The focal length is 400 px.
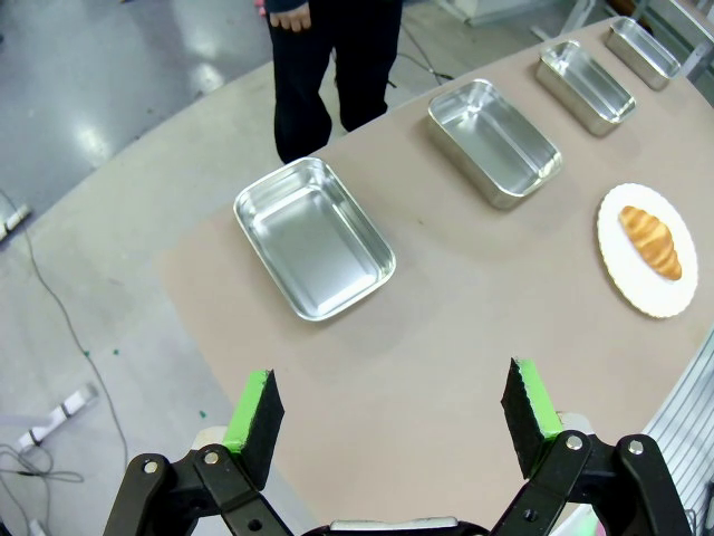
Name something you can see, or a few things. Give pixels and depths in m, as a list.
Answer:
- bread (649, 241): 0.490 m

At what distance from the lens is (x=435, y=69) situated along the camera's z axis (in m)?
1.755

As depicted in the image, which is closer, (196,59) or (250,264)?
(250,264)

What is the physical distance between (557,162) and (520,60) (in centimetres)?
26.6

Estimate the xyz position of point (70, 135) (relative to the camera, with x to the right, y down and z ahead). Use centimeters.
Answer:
(-145.3, -70.2, 160.7)

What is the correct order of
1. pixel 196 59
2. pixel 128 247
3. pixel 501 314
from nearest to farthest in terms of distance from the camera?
pixel 501 314
pixel 128 247
pixel 196 59

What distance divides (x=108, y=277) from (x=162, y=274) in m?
1.185

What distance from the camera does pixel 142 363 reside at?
130.0 centimetres

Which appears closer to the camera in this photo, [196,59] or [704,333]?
[704,333]

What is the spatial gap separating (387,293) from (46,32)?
10.552ft

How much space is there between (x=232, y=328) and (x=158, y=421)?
1.048m

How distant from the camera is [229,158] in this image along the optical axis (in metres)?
1.584

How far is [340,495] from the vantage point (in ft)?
1.332

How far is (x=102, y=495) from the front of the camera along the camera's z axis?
3.656 ft

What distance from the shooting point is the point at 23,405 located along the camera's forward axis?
1.196 metres

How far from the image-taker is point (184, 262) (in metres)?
0.481

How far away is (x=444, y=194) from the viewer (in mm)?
530

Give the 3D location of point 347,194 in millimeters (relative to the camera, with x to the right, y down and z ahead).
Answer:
(-11, -92, 467)
